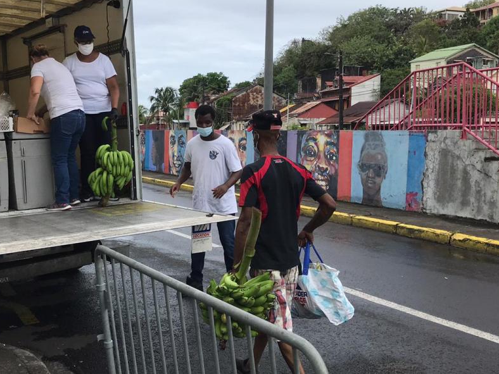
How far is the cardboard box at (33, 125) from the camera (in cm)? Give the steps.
Edges: (13, 124), (48, 127)
True span ≈ 34.6 cm
Apparent span = √((48 - 13)² + (127 - 124)²) = 35 px
Focal length ≈ 560 px
Depth = focal length × true span / apparent span = 560 × 34.6 / 35 = 553.6 cm
